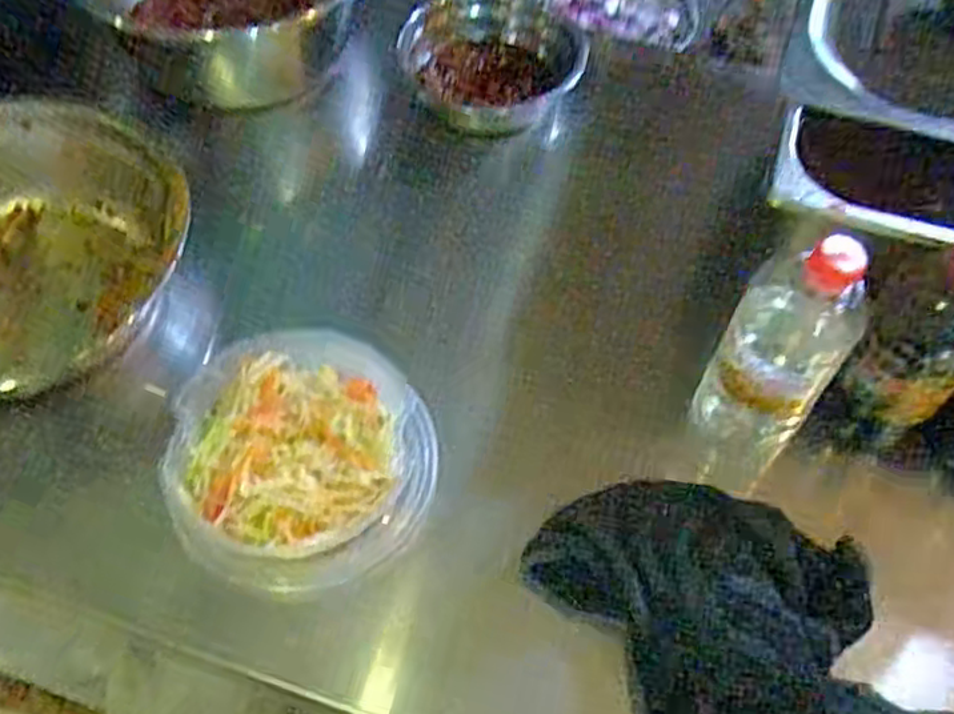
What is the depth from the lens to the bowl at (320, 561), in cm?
57.2
